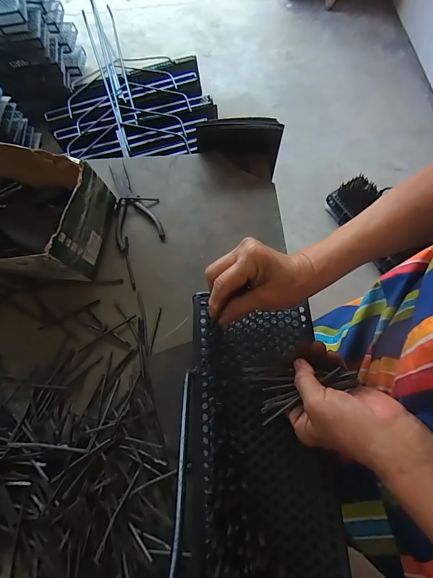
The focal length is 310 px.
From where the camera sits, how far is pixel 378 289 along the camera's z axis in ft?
1.398

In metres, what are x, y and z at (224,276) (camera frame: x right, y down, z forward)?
(0.008, -0.013, 0.305)

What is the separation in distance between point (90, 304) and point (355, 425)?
409mm

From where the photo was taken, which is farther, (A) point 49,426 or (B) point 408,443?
(A) point 49,426

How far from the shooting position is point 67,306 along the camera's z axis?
503 millimetres

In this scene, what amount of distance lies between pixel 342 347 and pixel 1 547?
494 millimetres

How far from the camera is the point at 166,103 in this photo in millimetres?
1243

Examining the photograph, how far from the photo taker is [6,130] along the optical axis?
1189 millimetres

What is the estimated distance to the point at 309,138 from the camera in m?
1.320

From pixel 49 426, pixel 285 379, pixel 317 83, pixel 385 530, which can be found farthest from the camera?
pixel 317 83

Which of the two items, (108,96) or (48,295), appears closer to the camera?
(48,295)

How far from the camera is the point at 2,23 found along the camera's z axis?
1.172 m

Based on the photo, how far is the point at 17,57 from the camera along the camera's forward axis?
1.256m

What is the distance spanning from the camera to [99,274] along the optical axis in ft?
1.704

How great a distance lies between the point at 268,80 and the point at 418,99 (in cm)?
68.6

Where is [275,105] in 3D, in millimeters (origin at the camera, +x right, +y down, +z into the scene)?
(278, -860, 1425)

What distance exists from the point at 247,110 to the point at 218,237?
1.223m

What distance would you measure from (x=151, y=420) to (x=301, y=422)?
0.221m

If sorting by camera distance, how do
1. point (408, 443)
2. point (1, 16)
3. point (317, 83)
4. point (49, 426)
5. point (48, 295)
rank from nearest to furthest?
point (408, 443), point (49, 426), point (48, 295), point (1, 16), point (317, 83)

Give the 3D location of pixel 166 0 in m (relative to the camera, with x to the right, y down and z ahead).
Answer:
(-0.310, -1.784, 1.879)

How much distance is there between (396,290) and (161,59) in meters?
1.500

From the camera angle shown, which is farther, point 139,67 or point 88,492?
point 139,67

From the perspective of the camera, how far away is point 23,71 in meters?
1.318
